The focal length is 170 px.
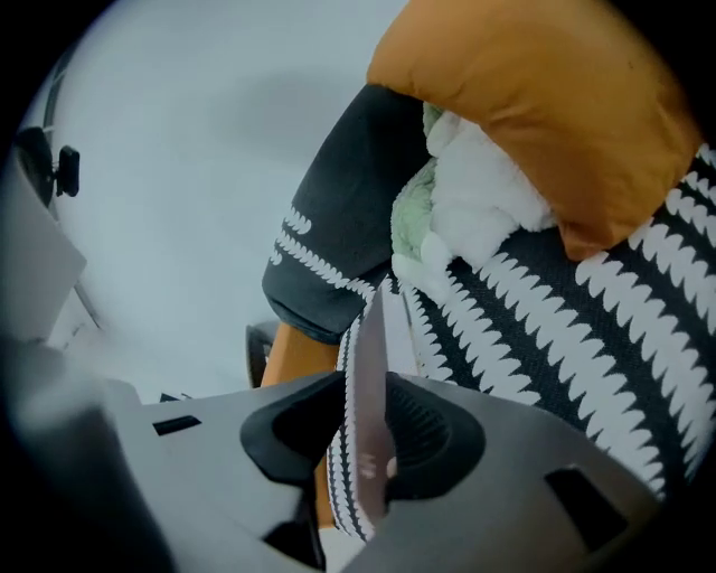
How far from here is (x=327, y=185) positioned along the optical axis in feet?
1.071

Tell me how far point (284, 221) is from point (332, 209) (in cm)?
13.8

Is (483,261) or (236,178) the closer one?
(483,261)

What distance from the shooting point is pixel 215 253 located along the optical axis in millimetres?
473

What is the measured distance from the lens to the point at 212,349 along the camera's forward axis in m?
0.699

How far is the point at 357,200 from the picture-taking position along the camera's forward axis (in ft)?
1.082

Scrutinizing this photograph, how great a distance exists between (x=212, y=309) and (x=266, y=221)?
0.484 meters

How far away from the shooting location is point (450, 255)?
20.9cm

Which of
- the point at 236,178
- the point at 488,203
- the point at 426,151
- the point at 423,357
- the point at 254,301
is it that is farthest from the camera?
the point at 254,301

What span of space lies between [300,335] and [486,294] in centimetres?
48.9

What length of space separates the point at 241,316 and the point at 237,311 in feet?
0.093

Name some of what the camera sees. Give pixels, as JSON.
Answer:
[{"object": "book", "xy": [373, 381]}]

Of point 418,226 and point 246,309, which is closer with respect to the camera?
point 418,226

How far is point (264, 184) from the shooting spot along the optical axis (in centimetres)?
40.5

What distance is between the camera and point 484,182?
0.158 meters

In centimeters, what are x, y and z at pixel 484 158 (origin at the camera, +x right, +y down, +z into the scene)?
(14.8, -15.7, 14.7)

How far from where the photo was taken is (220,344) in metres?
0.699

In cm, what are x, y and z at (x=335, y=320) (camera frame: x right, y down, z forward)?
(-8.2, 9.8, 49.7)
